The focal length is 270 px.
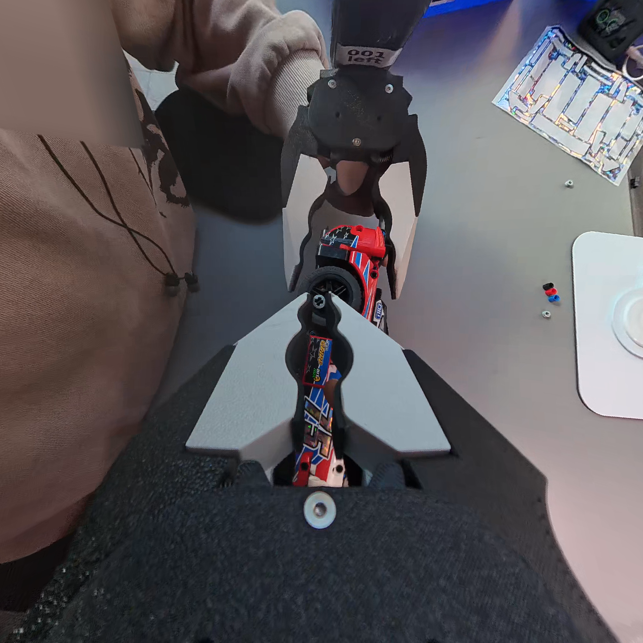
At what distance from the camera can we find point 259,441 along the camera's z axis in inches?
2.57

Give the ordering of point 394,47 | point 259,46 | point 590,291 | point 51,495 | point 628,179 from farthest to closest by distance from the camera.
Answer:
point 628,179, point 590,291, point 259,46, point 51,495, point 394,47

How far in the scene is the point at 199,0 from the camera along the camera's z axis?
249 millimetres

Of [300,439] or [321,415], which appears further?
[321,415]

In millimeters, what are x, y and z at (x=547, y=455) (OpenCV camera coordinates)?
(255, 151, 305)

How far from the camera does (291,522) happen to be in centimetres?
4.8

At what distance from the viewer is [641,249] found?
34.5 centimetres

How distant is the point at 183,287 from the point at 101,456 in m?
0.17

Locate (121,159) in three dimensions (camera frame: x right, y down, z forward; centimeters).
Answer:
(-15.3, -12.4, 20.6)

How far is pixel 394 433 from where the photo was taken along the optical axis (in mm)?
67

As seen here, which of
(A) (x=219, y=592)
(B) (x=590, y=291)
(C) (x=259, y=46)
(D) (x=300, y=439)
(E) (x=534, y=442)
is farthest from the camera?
(B) (x=590, y=291)

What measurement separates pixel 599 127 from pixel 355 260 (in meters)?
0.47

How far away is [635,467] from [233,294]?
1.642 ft

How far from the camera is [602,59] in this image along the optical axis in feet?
1.27

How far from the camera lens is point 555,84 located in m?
0.38

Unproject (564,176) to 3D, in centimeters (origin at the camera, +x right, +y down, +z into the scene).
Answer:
(32.2, -19.2, 35.8)

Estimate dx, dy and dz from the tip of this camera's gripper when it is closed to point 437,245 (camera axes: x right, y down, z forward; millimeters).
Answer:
(143, -80, 180)

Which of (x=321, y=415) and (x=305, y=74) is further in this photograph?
(x=305, y=74)

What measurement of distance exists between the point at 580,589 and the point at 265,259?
31.5 cm

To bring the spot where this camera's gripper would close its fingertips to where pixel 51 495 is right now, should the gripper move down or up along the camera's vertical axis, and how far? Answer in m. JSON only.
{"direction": "down", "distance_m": 0.144}

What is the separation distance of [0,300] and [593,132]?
2.088 ft

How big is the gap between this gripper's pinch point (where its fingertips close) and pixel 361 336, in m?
0.06

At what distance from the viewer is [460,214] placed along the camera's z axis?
0.34 metres

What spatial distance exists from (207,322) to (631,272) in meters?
0.52

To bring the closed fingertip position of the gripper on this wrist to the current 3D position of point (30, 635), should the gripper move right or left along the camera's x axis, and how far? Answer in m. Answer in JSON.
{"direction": "left", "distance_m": 0.043}

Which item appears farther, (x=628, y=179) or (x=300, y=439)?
(x=628, y=179)

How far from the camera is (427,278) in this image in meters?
0.33
